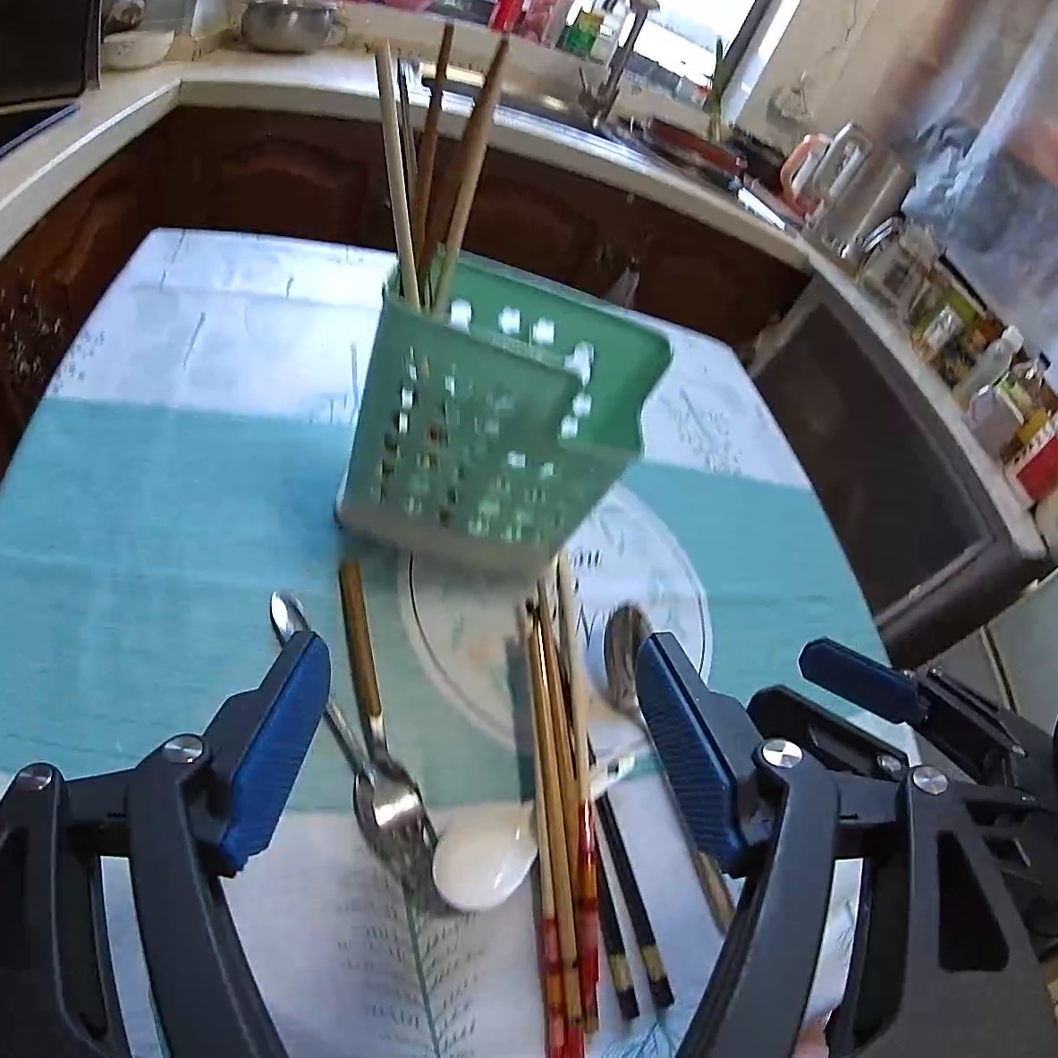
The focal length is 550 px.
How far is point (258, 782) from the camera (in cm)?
7.8
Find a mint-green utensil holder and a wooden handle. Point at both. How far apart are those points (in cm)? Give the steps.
Mint-green utensil holder: at (496, 426), depth ≈ 22.6 cm
Wooden handle: at (352, 596), depth ≈ 26.2 cm
Difference in the image plane ≈ 10.3 cm
Depth difference = 26.2 - 22.6 = 3.6 cm
Distance = √(difference in the image plane² + depth difference²) = √(10.3² + 3.6²) = 10.9 cm
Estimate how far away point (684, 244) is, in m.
0.80
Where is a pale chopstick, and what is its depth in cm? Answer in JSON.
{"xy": [412, 281], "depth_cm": 20.9}
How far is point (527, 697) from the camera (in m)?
0.27
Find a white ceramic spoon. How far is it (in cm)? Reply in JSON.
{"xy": [486, 850], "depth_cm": 20.6}
